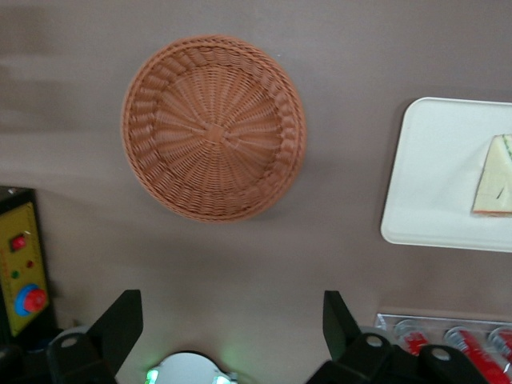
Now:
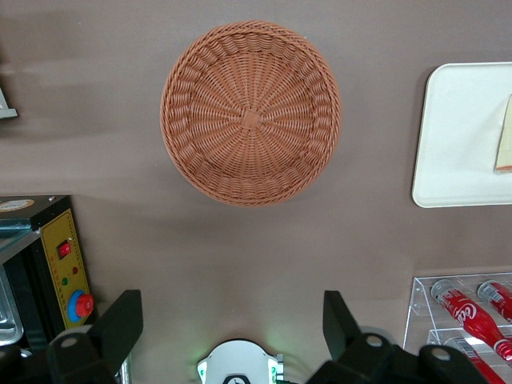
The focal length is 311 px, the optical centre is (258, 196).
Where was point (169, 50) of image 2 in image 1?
[139, 55]
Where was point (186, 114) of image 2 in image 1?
[150, 122]
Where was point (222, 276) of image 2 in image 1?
[179, 286]
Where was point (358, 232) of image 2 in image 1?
[321, 260]
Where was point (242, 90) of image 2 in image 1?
[209, 103]
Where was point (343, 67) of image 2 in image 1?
[316, 90]
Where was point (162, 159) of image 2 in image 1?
[125, 163]
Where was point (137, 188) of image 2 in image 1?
[100, 189]
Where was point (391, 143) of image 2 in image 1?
[362, 173]
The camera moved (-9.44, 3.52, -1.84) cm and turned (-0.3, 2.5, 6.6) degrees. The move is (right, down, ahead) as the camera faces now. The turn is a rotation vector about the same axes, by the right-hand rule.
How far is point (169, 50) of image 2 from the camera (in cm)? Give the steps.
In image 1: (139, 55)
Lens distortion: small
With the camera's turn undone = (139, 55) rotated by (0.3, -2.5, -6.6) degrees = (107, 66)
Parallax in x = 107 - 169 = -62 px
Pixels from centre = 107 - 258 = -151 px
Depth = (focal length * move right - pixels from centre * move ahead) / parallax = (311 * (-9.44) - (-151) * (-1.84)) / (-62) = (-2935.84 - 277.84) / (-62) = -3213.68 / (-62) = 51.8 cm
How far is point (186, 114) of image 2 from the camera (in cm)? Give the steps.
In image 1: (150, 122)
Lens distortion: small
With the camera's turn undone = (150, 122) rotated by (0.3, -2.5, -6.6) degrees = (126, 133)
Parallax in x = 126 - 186 = -60 px
Pixels from centre = 126 - 258 = -132 px
Depth = (focal length * move right - pixels from centre * move ahead) / parallax = (311 * (-9.44) - (-132) * (-1.84)) / (-60) = (-2935.84 - 242.88) / (-60) = -3178.72 / (-60) = 53.0 cm
